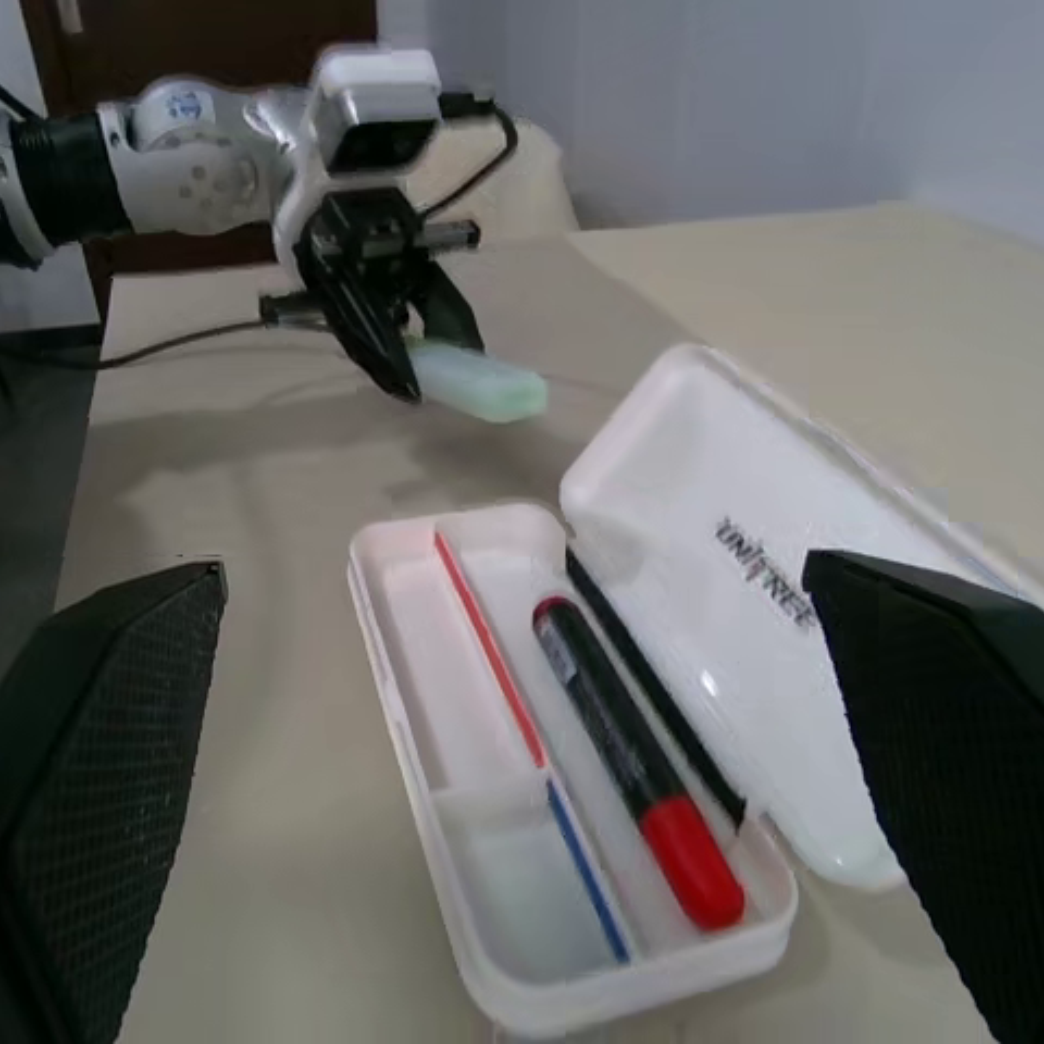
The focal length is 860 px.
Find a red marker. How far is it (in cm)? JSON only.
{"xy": [686, 849], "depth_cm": 23.6}
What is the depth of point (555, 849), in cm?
25.4
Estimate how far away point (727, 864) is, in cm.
23.6
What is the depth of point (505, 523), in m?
0.358
